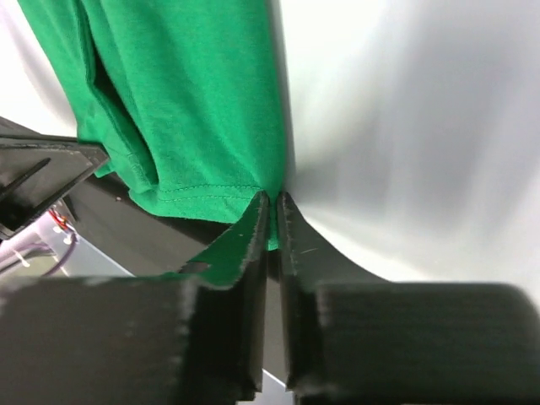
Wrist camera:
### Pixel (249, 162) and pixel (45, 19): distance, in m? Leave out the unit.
0.149

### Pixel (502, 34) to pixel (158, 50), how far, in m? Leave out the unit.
0.122

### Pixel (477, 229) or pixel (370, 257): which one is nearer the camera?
pixel (477, 229)

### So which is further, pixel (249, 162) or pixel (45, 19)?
pixel (45, 19)

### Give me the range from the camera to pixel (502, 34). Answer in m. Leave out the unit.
0.080

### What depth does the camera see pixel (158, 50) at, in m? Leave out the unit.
0.137

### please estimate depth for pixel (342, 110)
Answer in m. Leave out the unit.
0.115

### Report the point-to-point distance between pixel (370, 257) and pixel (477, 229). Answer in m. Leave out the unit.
0.044

